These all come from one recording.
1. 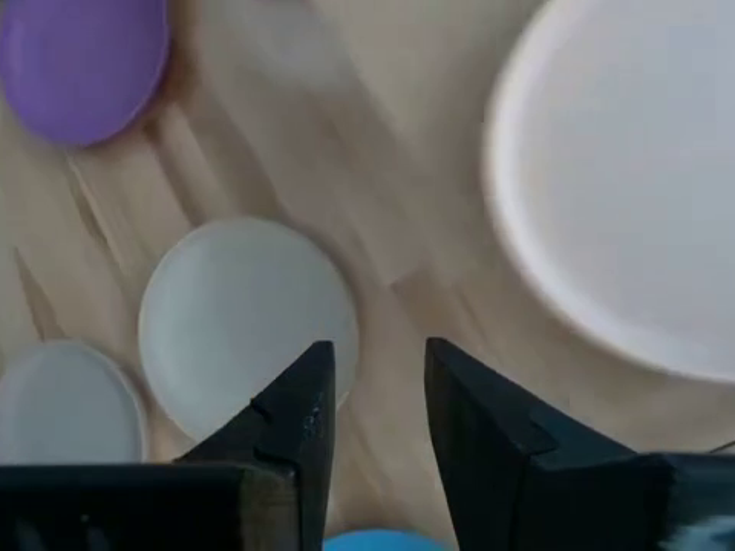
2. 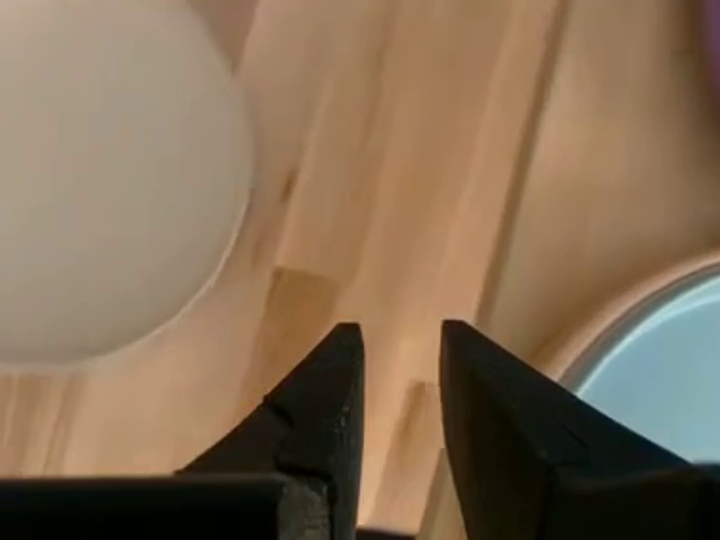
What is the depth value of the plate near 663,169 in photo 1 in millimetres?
~231 millimetres
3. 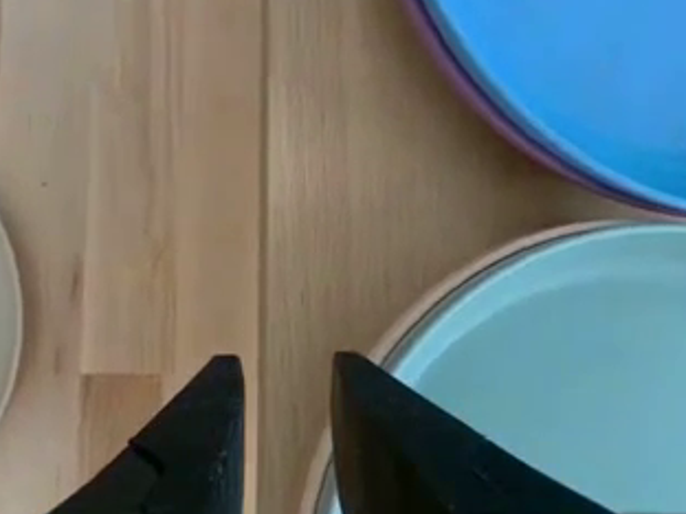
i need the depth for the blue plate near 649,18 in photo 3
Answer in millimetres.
~228 millimetres
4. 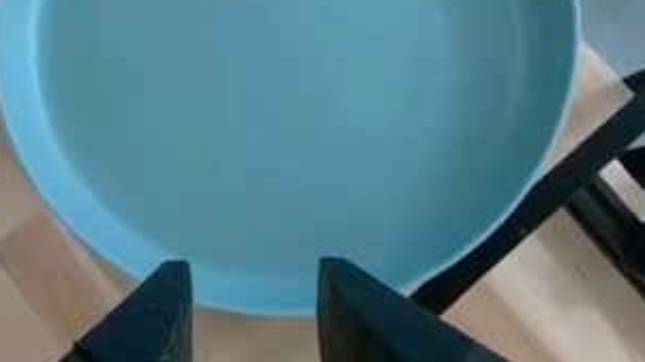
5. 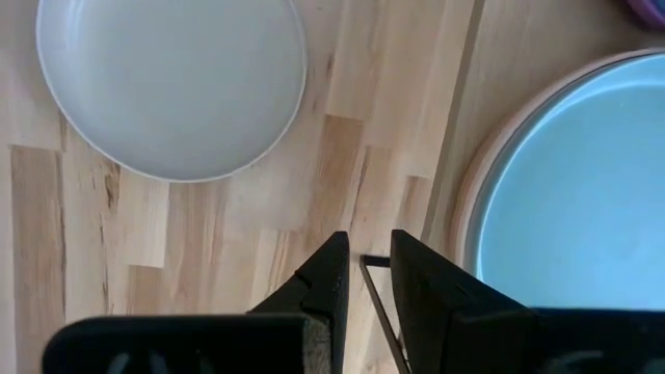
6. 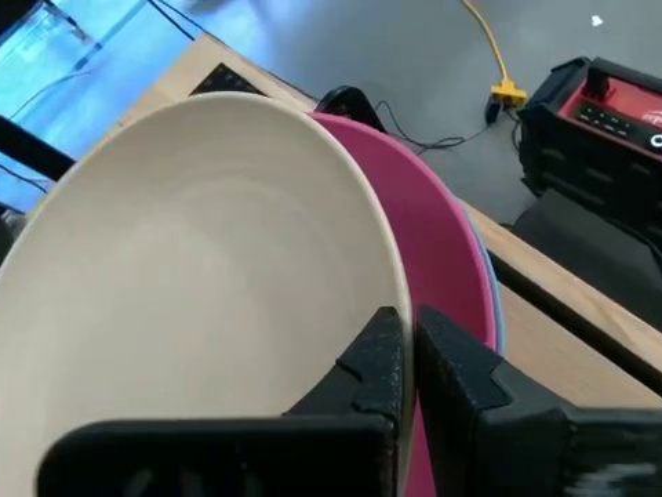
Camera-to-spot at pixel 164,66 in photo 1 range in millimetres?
~433 millimetres
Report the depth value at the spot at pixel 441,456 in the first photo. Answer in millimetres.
~91 millimetres
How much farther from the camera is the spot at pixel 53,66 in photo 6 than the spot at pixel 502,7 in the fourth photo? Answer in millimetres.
2236 millimetres
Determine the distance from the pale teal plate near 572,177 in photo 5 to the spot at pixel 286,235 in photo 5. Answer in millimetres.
~245 millimetres
